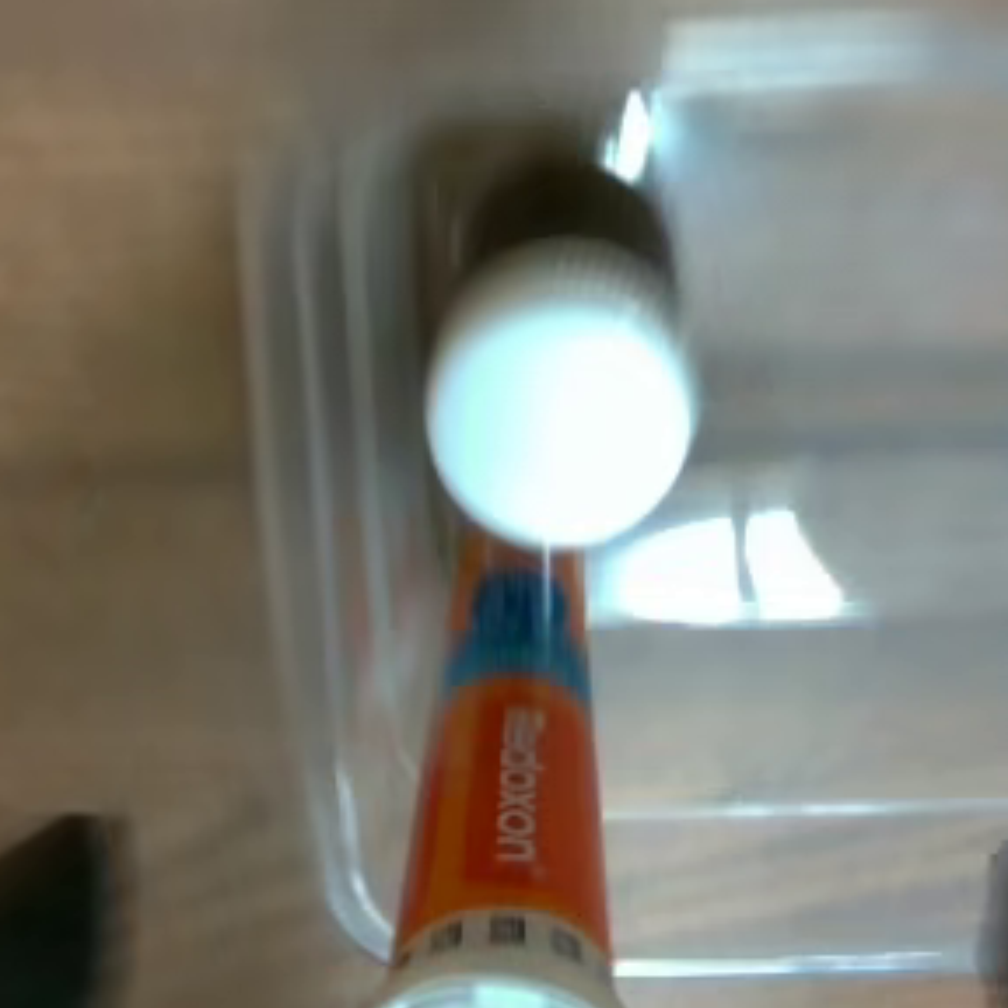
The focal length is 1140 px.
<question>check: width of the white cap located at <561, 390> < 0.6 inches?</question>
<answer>Nope.</answer>
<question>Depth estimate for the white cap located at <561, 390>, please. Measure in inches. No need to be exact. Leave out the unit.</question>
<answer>5</answer>
